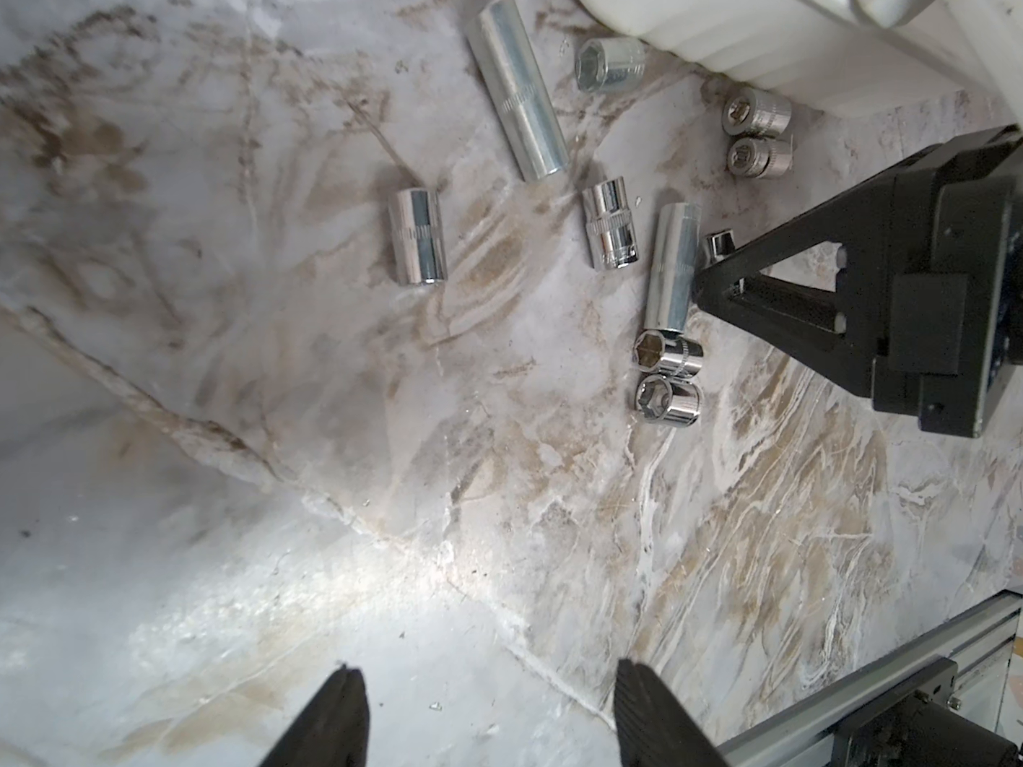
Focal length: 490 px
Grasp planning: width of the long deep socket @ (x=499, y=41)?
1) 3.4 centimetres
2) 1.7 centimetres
2
